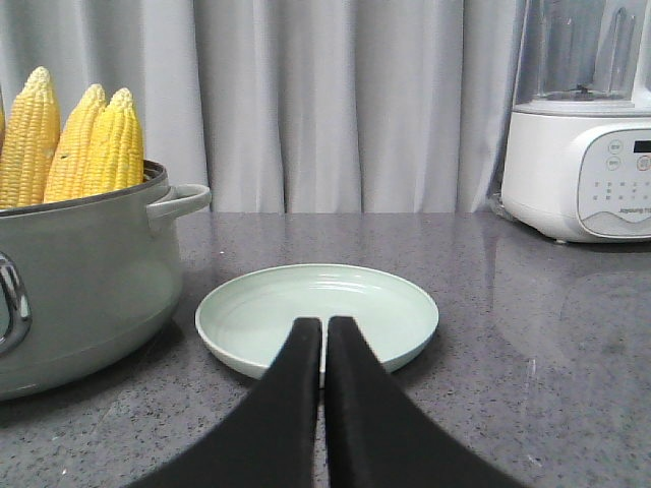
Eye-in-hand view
Input: Coming at the corn from the side nearest the gripper: is that from the left or right in the image?
Output: Right
Input: Which sideways direction, left or right, would bring the gripper nearer to the corn as the camera sees it?
Output: Left
